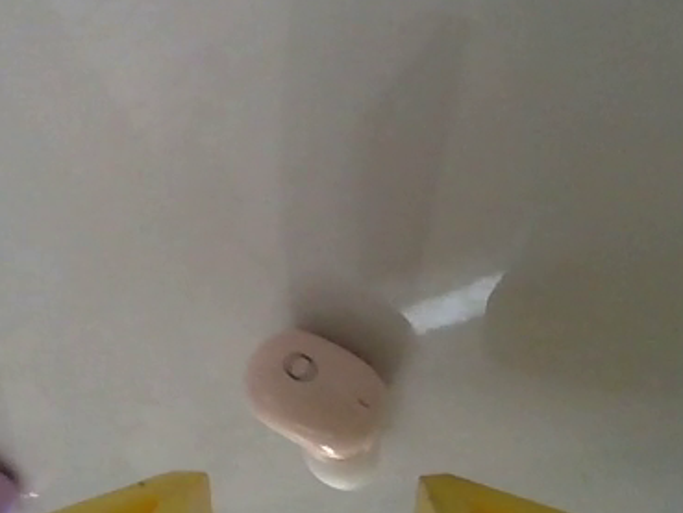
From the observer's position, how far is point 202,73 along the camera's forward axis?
9.5 cm

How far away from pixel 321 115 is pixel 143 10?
0.091ft

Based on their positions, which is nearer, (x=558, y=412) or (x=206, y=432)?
(x=558, y=412)

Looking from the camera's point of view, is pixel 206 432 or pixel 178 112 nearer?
pixel 178 112

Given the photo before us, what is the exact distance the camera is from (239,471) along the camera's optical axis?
133mm

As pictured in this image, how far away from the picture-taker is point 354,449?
10.2 centimetres

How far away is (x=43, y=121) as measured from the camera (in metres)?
0.110

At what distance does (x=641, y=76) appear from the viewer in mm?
76

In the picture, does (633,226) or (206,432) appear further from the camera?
(206,432)

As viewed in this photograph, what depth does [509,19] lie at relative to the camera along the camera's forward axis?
0.256 feet

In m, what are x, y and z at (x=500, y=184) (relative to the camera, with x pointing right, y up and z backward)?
(0.019, 0.009, -0.088)

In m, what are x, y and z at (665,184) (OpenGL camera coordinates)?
(0.035, 0.008, -0.081)

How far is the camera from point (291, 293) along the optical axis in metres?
0.108

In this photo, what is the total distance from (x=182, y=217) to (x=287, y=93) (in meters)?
0.028

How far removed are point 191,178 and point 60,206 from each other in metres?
0.028

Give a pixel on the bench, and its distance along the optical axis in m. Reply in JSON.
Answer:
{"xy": [604, 136], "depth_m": 0.080}

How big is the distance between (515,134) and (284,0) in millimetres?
31

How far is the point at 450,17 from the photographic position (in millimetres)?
80

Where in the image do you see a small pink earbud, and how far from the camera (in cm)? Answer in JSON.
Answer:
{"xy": [317, 387], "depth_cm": 10.2}
